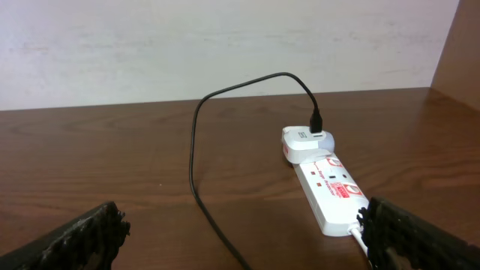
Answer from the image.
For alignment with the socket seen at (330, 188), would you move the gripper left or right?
Easy: right.
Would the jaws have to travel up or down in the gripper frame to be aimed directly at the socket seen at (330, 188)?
It's down in the gripper's frame.
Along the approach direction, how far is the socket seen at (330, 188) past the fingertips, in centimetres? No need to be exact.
Roughly 17 cm ahead of the tips.
